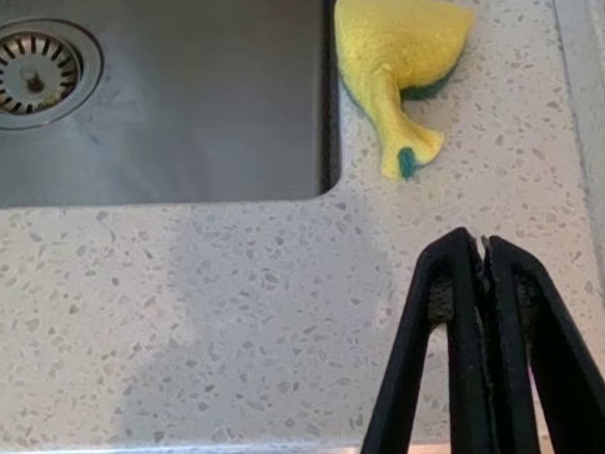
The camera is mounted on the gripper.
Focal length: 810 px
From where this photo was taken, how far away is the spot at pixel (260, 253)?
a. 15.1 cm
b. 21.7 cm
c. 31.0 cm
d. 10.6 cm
c. 31.0 cm
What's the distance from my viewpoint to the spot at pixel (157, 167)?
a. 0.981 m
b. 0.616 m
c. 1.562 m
b. 0.616 m
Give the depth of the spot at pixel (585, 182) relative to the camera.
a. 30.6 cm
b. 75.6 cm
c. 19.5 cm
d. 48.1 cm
a. 30.6 cm
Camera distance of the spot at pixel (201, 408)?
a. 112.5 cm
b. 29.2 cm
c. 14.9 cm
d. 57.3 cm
b. 29.2 cm
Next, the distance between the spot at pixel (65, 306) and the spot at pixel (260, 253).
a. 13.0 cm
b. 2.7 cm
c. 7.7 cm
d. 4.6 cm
c. 7.7 cm
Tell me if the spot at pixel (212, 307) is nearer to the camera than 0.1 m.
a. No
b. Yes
a. No
